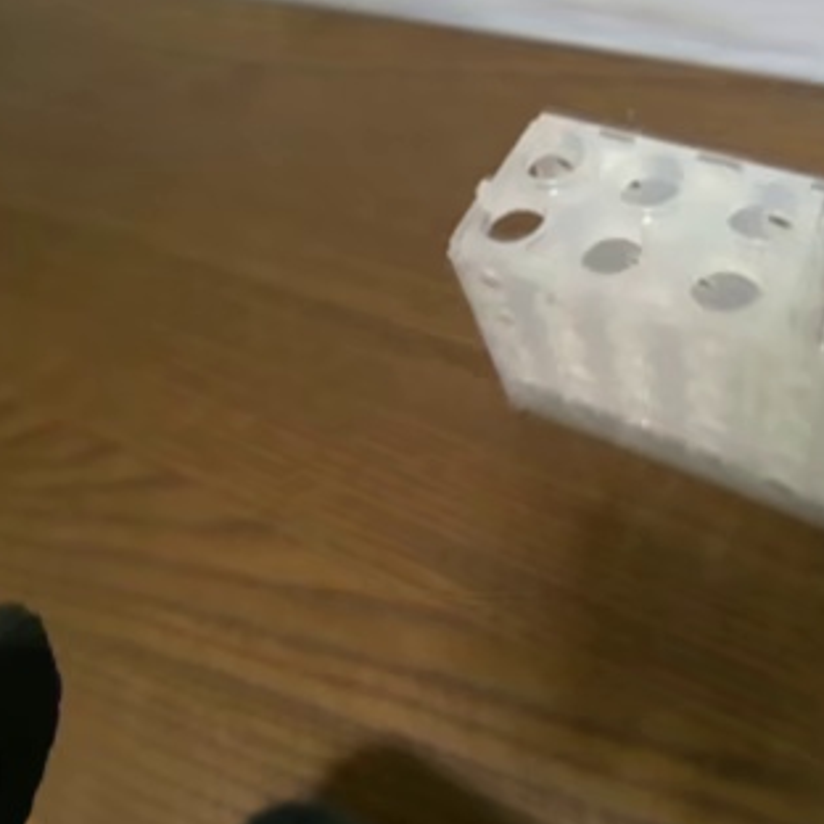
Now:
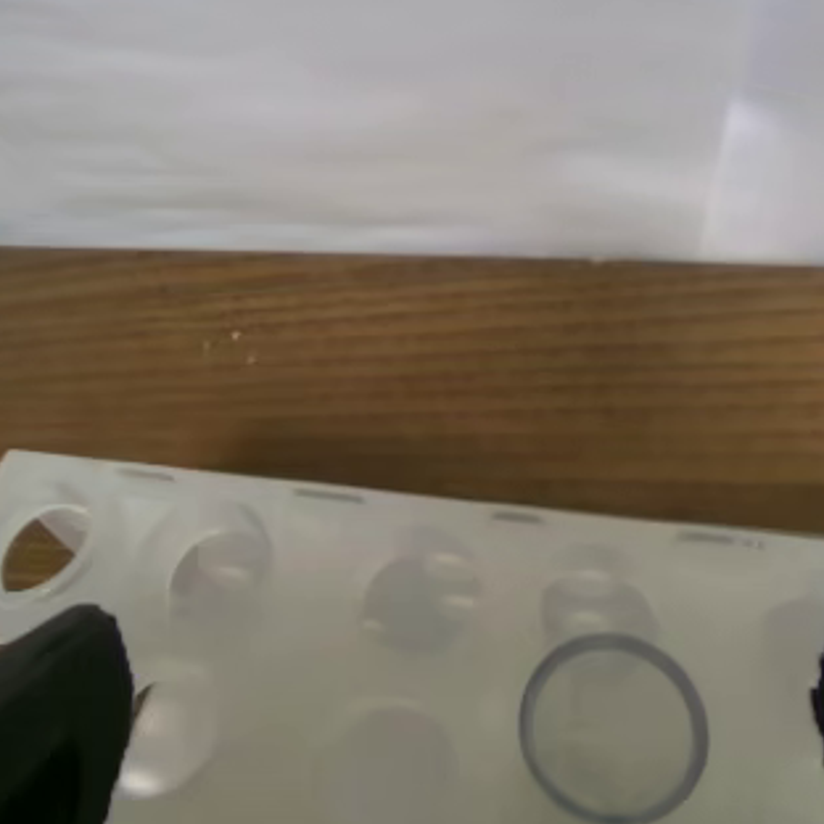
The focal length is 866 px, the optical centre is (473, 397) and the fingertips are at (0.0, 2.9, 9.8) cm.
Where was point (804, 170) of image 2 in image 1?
out of view
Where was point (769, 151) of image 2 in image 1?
out of view
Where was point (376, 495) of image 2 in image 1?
[748, 164]
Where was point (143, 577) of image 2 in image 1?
[607, 187]
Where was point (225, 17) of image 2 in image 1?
out of view
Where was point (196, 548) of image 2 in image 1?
[636, 181]
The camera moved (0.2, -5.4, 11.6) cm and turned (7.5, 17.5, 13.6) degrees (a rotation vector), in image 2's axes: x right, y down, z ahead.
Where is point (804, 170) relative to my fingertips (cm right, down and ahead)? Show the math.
Same point in image 1: out of view, so can't triangulate
Depth: about 24.7 cm
Right of the camera = (x - centre x) * depth / focal length = (804 - 473) * 24.7 / 866 = 9.4 cm
Down from the camera = (y - centre y) * depth / focal length = (170 - 397) * 24.7 / 866 = -6.5 cm
From the fingertips = (right, down, depth) - fingertips = (9.4, -6.5, 24.7) - (0.0, 2.9, 9.8) = (9.4, -9.4, 14.9) cm
Between the fingers? no
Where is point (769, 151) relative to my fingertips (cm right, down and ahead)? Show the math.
Same point in image 1: out of view, so can't triangulate
Depth: about 24.3 cm
Right of the camera = (x - centre x) * depth / focal length = (769 - 473) * 24.3 / 866 = 8.3 cm
Down from the camera = (y - centre y) * depth / focal length = (151 - 397) * 24.3 / 866 = -6.9 cm
From the fingertips = (right, down, depth) - fingertips = (8.3, -6.9, 24.3) - (0.0, 2.9, 9.8) = (8.3, -9.8, 14.5) cm
Between the fingers? no
